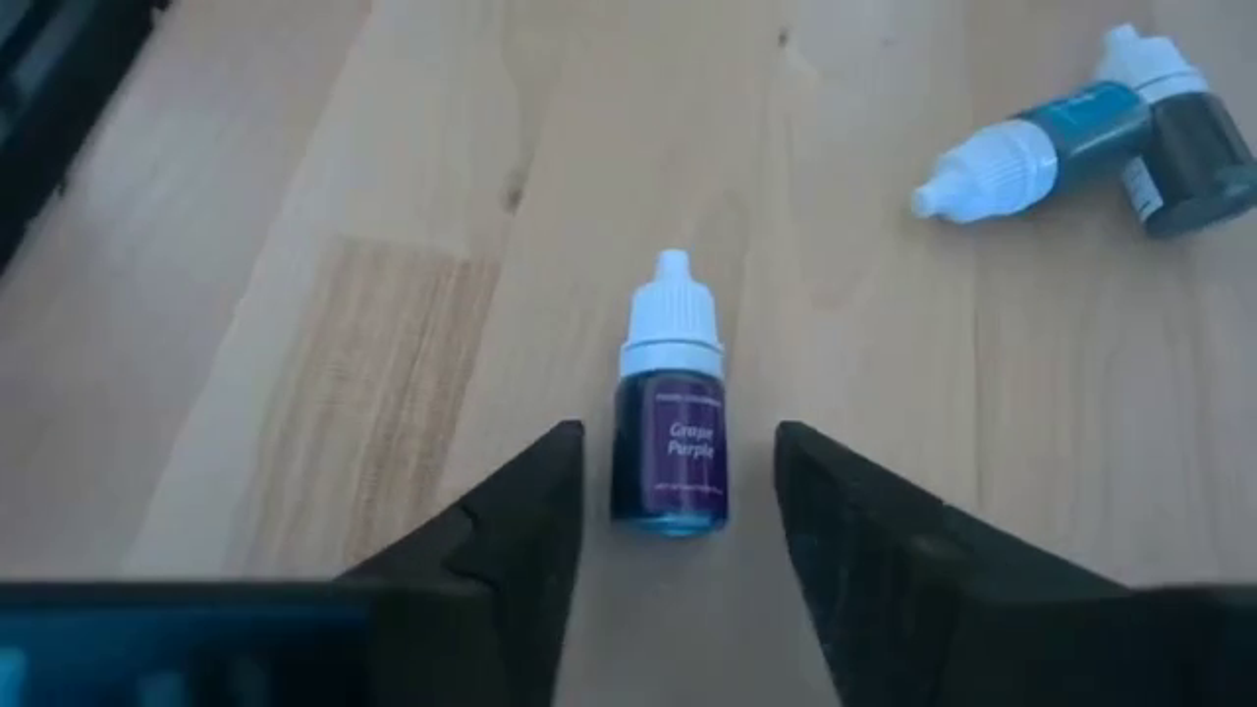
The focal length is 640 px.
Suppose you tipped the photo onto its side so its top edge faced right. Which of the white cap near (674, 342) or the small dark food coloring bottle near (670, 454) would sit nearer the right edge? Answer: The white cap
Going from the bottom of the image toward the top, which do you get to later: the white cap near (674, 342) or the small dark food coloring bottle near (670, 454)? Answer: The white cap
